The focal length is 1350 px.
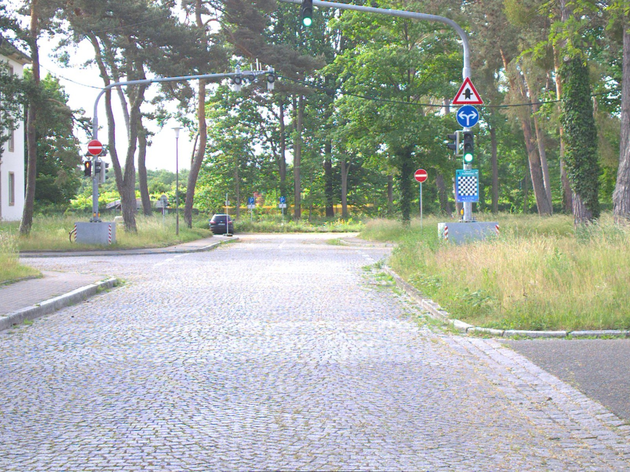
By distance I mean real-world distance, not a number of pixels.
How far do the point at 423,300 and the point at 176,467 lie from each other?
16.2 m

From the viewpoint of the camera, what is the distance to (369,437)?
9.09m

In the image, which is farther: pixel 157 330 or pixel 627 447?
pixel 157 330

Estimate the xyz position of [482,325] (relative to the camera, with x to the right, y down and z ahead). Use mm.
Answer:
(2208, 1178, 17848)

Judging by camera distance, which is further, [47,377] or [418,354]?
[418,354]

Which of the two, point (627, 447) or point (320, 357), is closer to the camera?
point (627, 447)

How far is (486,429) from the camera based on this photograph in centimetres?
947

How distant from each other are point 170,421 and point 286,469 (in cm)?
178

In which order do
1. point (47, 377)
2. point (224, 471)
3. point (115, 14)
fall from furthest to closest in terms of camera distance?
1. point (115, 14)
2. point (47, 377)
3. point (224, 471)

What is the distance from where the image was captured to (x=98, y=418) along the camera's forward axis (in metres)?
9.74

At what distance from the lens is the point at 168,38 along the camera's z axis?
56146 mm

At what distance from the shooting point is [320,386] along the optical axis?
448 inches

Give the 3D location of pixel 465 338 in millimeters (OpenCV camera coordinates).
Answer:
(1898, 1282, 17069)

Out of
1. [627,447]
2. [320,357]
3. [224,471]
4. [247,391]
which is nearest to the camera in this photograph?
[224,471]

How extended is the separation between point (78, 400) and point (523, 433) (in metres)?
3.52

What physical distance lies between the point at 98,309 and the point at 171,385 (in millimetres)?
10679

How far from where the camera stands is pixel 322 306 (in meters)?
21.0

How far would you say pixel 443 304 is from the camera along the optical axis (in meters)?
21.4

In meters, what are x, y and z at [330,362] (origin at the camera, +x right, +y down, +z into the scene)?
(0.15, 1.22, 13.07)

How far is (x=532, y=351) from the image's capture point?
14860 millimetres

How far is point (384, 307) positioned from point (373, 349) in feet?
23.4

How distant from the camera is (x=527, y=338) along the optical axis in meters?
16.3

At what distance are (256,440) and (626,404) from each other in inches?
133
